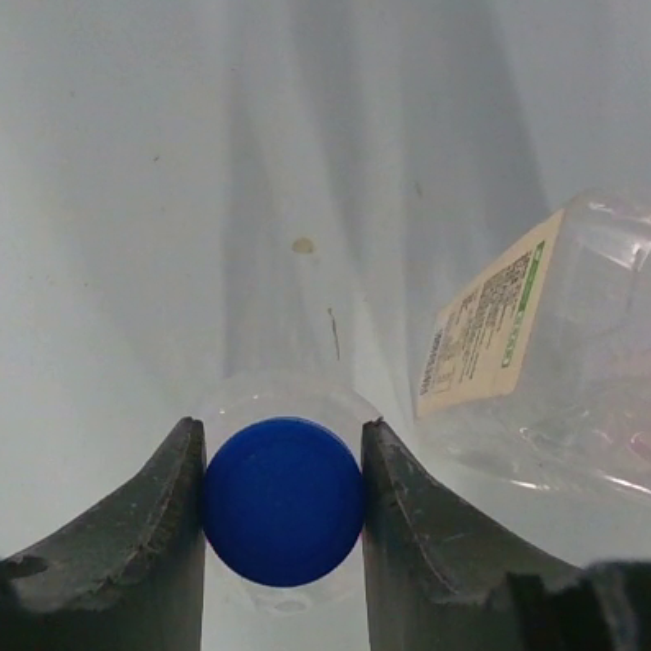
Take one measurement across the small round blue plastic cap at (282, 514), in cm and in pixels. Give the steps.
Real size ≈ 2.9 cm
Opposite edges: (282, 418), (282, 586)
Apparent size = 586 - 418 = 168 px
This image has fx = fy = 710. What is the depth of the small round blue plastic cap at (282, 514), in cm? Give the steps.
Distance = focal length * real size / apparent size = 710 * 2.9 / 168 = 12.3 cm
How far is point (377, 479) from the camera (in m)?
0.115
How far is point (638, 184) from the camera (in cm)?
35.3
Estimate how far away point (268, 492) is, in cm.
12.4
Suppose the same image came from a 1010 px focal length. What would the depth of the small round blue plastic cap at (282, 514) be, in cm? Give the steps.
Distance = focal length * real size / apparent size = 1010 * 2.9 / 168 = 17.4 cm
